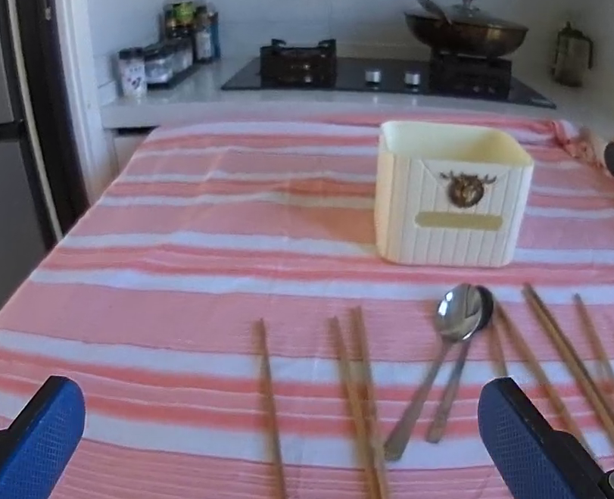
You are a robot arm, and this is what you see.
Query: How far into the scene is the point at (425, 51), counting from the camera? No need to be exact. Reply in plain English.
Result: It's about 133 centimetres away.
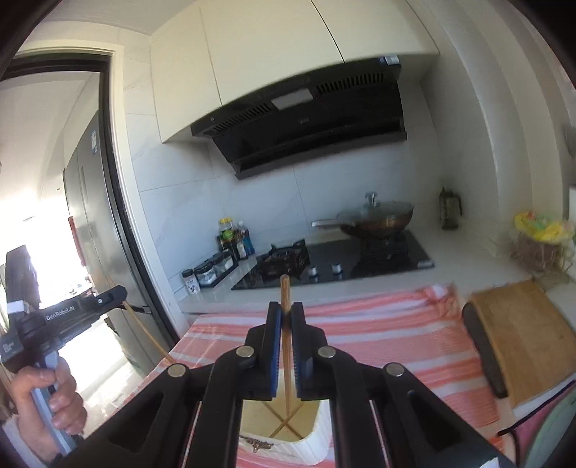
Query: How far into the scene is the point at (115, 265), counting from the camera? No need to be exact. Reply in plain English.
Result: It's about 91 centimetres away.
